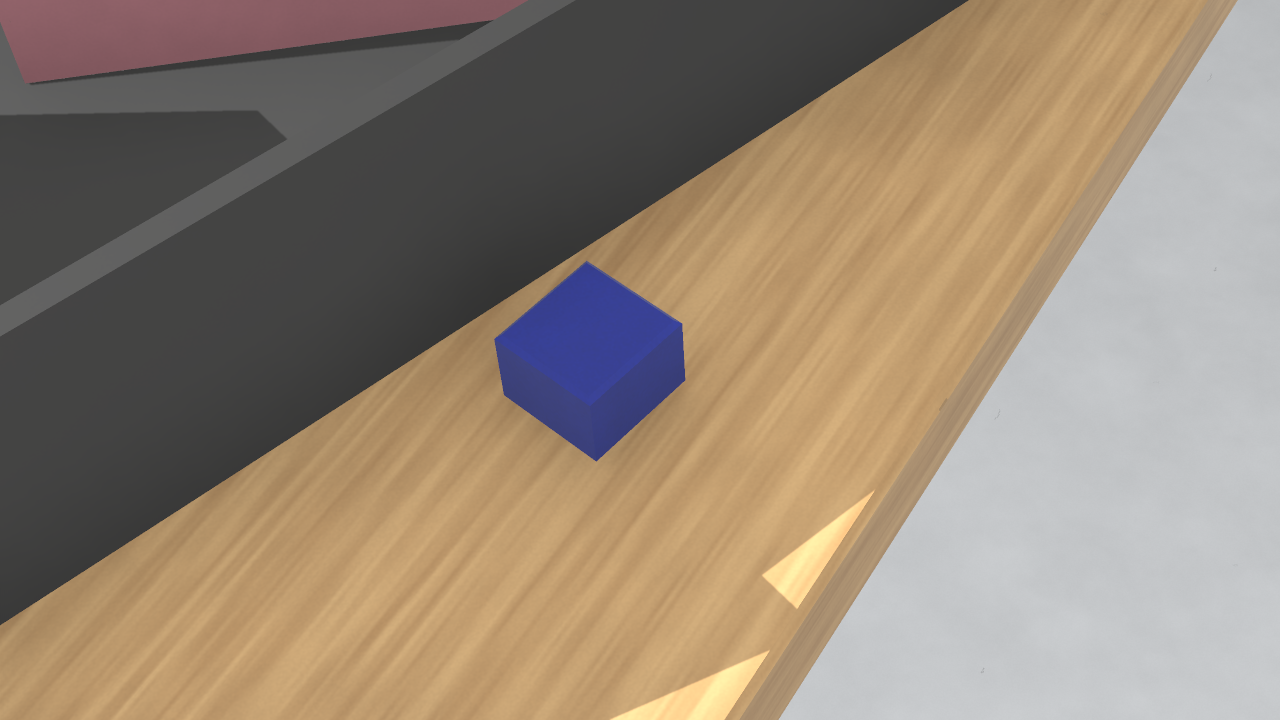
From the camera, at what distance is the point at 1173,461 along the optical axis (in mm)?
1161

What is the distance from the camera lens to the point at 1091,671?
3.532ft

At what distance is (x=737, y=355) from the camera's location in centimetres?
44.8

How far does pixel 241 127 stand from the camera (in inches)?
19.62

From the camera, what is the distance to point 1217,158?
1312 mm

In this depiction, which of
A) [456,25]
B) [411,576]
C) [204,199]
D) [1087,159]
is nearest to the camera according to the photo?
[204,199]

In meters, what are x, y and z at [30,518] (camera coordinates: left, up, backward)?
(0.124, -0.032, -0.399)

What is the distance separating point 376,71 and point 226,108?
0.040 metres

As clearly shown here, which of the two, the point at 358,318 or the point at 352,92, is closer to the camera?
the point at 358,318

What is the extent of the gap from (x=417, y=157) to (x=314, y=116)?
0.098m

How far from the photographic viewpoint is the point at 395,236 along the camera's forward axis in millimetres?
421

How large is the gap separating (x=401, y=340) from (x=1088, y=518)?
0.768 metres

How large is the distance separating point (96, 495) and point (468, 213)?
100 millimetres

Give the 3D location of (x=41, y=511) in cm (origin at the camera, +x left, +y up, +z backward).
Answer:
(12.2, -3.1, -40.0)

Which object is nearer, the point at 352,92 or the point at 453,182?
the point at 453,182

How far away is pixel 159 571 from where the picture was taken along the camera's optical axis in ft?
1.374

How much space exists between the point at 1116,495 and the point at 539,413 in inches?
30.60

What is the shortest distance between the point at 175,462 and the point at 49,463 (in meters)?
0.032

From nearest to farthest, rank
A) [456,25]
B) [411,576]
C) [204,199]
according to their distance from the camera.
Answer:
[204,199] → [411,576] → [456,25]

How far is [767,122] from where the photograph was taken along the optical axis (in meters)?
0.490

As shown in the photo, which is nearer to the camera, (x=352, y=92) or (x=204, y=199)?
(x=204, y=199)

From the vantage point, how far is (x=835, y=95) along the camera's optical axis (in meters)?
0.499

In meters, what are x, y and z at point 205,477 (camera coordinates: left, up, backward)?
(0.095, -0.026, -0.428)
